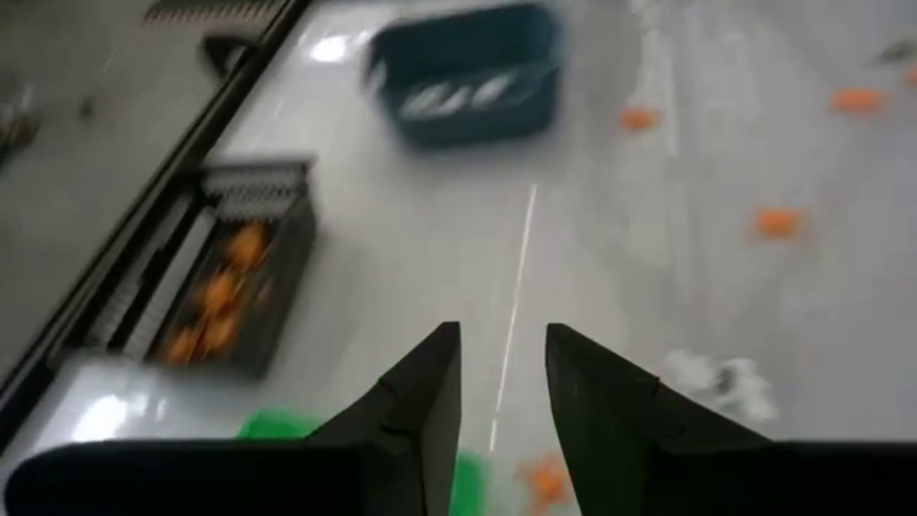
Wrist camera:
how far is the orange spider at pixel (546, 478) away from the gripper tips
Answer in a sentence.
Right now, the orange spider at pixel (546, 478) is 149 mm from the gripper tips.
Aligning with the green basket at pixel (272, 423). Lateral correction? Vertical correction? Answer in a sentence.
Pointing the fingers straight at the green basket calls for a shift of 95 mm left and 82 mm down.
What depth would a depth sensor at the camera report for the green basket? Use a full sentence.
The distance between the camera and the green basket comes out to 206 mm.
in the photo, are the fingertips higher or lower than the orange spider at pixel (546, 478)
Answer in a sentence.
The fingertips are higher in the photo.
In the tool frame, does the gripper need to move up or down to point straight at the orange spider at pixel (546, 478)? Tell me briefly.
It's down.
